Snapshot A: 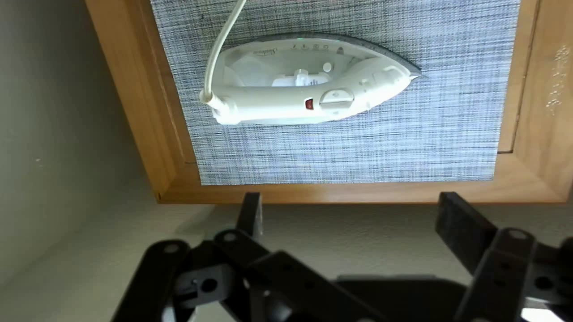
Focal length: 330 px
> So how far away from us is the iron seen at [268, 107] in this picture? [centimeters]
33.8
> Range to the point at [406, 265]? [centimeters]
47.8
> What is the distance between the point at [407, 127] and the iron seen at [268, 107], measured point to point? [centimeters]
21.5
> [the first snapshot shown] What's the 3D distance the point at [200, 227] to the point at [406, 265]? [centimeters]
36.1
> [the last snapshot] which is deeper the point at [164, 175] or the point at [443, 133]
point at [164, 175]
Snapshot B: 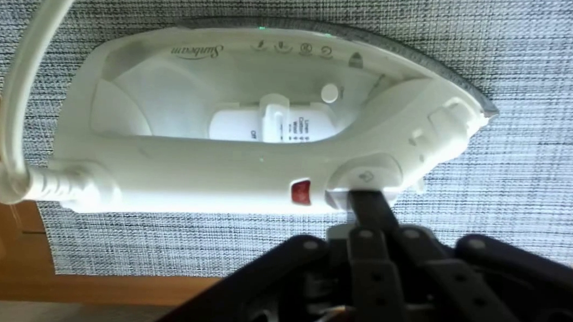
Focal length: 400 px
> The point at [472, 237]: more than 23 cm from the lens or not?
no
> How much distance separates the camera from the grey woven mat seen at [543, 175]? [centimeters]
28.7
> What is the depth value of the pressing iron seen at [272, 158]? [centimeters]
17.0
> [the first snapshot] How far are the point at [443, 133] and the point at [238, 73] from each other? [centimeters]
28.2
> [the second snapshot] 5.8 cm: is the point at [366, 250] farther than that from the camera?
yes
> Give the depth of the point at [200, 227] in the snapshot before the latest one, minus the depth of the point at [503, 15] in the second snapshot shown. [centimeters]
36.6
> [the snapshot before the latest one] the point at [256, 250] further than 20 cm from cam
no
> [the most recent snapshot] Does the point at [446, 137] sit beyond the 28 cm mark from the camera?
no
